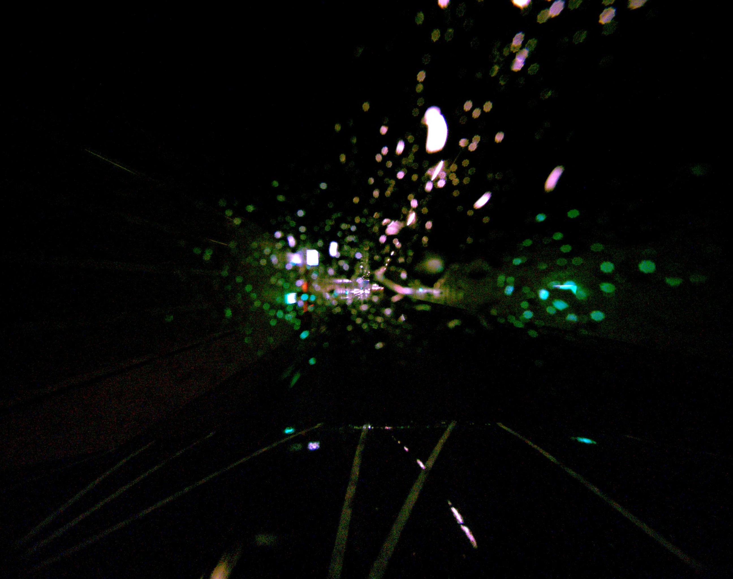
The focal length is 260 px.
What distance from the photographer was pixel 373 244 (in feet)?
64.7

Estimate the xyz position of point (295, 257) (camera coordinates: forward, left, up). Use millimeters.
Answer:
(8837, 2505, 1198)

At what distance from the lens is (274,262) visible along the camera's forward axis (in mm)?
6836

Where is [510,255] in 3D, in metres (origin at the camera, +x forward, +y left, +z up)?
(11.41, -6.32, 1.62)

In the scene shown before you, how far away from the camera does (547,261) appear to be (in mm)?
9010

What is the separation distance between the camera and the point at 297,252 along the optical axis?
925 cm

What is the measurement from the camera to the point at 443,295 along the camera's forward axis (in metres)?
22.4

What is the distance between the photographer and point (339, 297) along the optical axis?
2251 centimetres

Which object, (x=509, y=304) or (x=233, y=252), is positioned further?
(x=509, y=304)

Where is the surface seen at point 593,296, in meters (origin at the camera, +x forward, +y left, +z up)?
(7.16, -6.27, -0.11)

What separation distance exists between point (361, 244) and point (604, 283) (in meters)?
14.5

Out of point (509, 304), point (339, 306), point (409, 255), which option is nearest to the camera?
point (509, 304)

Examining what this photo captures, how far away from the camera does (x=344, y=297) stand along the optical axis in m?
28.2

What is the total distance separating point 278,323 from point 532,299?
9294mm

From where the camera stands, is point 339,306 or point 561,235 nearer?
point 561,235

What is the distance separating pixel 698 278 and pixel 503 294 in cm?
734

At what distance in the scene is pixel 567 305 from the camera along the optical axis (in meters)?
8.08

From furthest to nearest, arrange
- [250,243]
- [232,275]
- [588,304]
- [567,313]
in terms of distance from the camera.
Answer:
[567,313], [588,304], [250,243], [232,275]

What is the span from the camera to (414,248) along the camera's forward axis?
22.2 m

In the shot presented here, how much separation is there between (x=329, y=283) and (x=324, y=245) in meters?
2.74

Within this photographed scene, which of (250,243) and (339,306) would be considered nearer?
(250,243)

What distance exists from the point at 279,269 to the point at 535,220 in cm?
930

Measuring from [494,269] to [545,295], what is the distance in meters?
3.98
